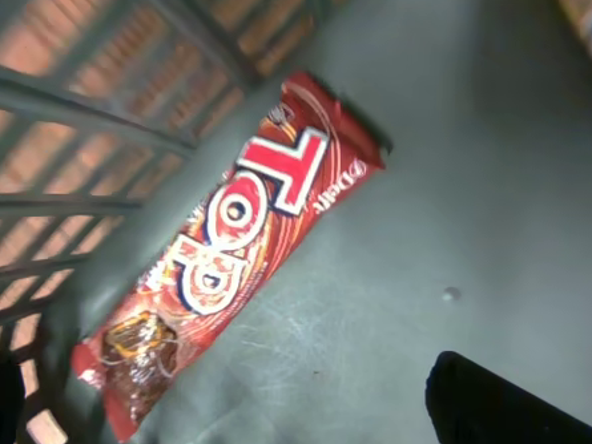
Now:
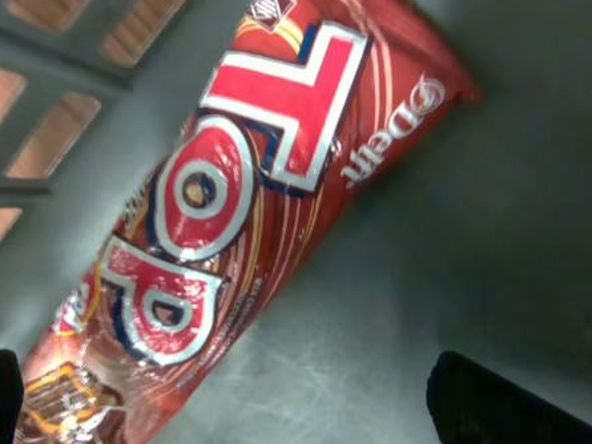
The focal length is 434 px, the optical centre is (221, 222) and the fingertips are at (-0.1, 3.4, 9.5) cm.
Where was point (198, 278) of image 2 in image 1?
[231, 261]
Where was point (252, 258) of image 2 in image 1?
[262, 250]
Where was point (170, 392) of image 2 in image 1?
[206, 333]
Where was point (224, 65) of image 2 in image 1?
[252, 144]
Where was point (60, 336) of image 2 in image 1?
[141, 295]
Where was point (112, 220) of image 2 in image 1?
[177, 225]
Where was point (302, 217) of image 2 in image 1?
[291, 228]
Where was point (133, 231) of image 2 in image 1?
[195, 232]
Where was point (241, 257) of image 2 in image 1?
[256, 249]
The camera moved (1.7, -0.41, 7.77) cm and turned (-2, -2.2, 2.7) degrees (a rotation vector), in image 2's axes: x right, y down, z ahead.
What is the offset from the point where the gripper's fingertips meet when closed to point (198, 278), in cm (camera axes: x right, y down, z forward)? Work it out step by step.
In image 1: (231, 261)
Lens distortion: small
With the camera's turn undone = (231, 261) rotated by (2, 2.2, -2.7) degrees = (249, 245)
Disparity in x = 249 − 198 = 51 px
Pixels from centre = 249 − 221 = 28 px
Depth = (focal length × move right − pixels from centre × move ahead) / disparity = (434 × 1.7 − 28 × 7.77) / 51 = (737.8 − 217.56) / 51 = 520.24 / 51 = 10.2 cm
Right of the camera = (x − centre x) × depth / focal length = (198 − 221) × 10.2 / 434 = -0.5 cm
Down from the camera = (y − centre y) × depth / focal length = (278 − 222) × 10.2 / 434 = 1.3 cm
Offset = (right, down, depth) − fingertips = (-0.5, 1.3, 10.2) − (-0.1, 3.4, 9.5) = (-0.4, -2.1, 0.7) cm
Between the fingers? no
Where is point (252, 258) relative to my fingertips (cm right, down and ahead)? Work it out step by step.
In image 1: (262, 250)
Lens distortion: small
With the camera's turn undone = (262, 250) rotated by (2, 2.2, -2.7) degrees = (280, 233)
Disparity in x = 280 − 252 = 28 px
Pixels from centre = 280 − 221 = 59 px
Depth = (focal length × move right − pixels from centre × move ahead) / disparity = (434 × 1.7 − 59 × 7.77) / 28 = (737.8 − 458.43) / 28 = 279.37 / 28 = 10.0 cm
Right of the camera = (x − centre x) × depth / focal length = (252 − 221) × 10.0 / 434 = 0.7 cm
Down from the camera = (y − centre y) × depth / focal length = (258 − 222) × 10.0 / 434 = 0.8 cm
Offset = (right, down, depth) − fingertips = (0.7, 0.8, 10.0) − (-0.1, 3.4, 9.5) = (0.8, -2.6, 0.5) cm
Between the fingers? no
